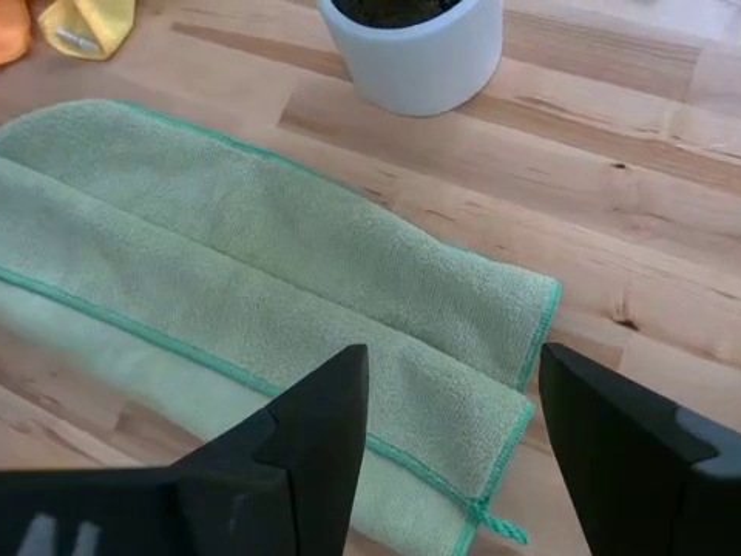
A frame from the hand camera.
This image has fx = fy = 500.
- What is the projected distance from the fingertips to the green towel at pixel (161, 247) along the approach direction, in cm? Roughly is fine. Tell me briefly.
- 21 cm from the fingertips.
- In the photo, does the green towel at pixel (161, 247) appear to the left of the hand?
- yep
- Where's the yellow cloth at pixel (85, 25) relative to the claw, left or right? Tell me briefly.
- I'd say left.
- In gripper-forward terms, how far away is the yellow cloth at pixel (85, 25) from the tips, in cm? Roughly is fine. Tell me briefly.
- Roughly 30 cm ahead of the tips.
